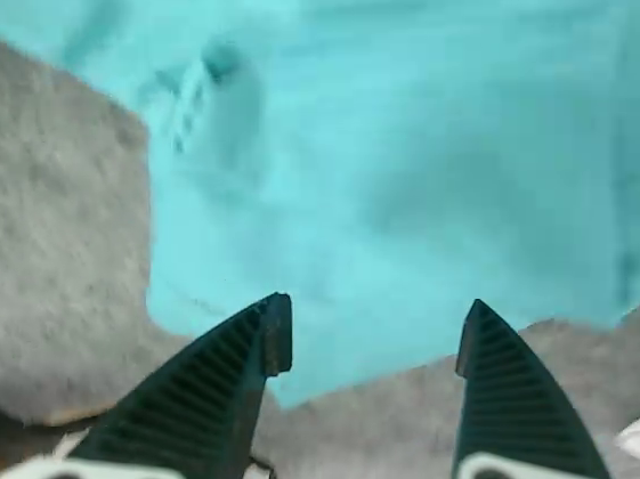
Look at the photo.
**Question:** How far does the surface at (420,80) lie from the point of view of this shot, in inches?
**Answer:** roughly 5.8 in

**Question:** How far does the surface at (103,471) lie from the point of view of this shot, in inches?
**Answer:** roughly 2.9 in

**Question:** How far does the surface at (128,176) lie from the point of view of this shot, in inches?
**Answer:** roughly 6.6 in

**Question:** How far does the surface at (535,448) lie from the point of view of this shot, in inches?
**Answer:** roughly 3.2 in

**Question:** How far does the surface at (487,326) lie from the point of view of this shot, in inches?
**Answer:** roughly 4.5 in

